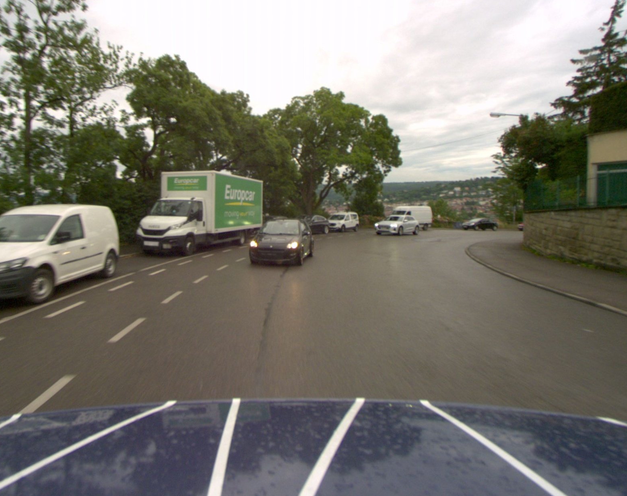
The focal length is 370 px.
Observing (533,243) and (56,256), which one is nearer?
(56,256)

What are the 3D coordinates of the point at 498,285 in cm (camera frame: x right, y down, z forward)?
(502, 101, 1199)

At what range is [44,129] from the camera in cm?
1219

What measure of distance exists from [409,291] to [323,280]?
7.17 ft

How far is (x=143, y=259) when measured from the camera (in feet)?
41.0

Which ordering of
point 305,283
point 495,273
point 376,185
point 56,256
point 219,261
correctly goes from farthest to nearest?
point 376,185
point 495,273
point 219,261
point 305,283
point 56,256

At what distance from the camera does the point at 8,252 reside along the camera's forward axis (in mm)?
5438

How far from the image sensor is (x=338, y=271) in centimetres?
1267

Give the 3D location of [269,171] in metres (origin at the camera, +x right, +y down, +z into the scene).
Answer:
(-3.24, -5.25, 24.87)

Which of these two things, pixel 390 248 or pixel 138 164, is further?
pixel 390 248

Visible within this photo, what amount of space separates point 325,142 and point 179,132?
2065cm

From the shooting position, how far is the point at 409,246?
26.2 metres

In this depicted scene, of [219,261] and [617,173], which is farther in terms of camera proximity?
[617,173]

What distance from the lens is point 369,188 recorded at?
43929mm

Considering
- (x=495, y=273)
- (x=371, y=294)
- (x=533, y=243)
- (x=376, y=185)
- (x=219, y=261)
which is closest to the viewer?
(x=371, y=294)

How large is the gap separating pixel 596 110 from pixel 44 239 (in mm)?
18184

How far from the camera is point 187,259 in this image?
12.9m

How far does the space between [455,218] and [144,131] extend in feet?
192

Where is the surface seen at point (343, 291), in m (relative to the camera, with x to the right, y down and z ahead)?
(0.58, 1.01, 9.24)

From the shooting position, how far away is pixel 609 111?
14599mm

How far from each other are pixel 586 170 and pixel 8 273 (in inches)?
723

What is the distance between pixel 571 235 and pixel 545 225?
2.60 metres

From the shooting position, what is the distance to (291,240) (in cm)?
1276
